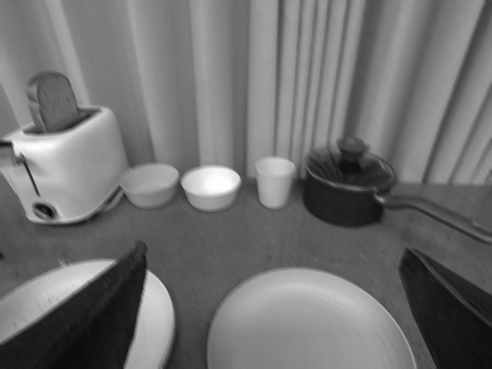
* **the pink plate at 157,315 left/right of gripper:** left
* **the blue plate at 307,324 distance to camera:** 37.9 centimetres
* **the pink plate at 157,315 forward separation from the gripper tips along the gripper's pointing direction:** 16.6 centimetres
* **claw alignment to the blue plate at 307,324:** right by 6.8 centimetres, down by 26.7 centimetres
